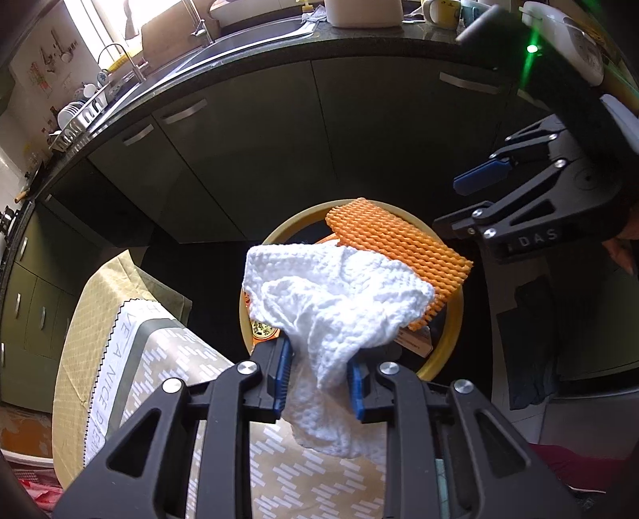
The additional distance from the camera to the round yellow bin located at (451, 343), beyond the crumpled white paper towel located at (335, 303), is 4.0 inches.
From where the picture was taken, the spot at pixel (384, 416) is about 2.6 inches away.
The camera sees the beige patterned cloth located at (132, 359) at a depth of 7.8 inches.
The beige patterned cloth located at (132, 359) and the round yellow bin located at (451, 343) sit about 13.0 inches from each other.
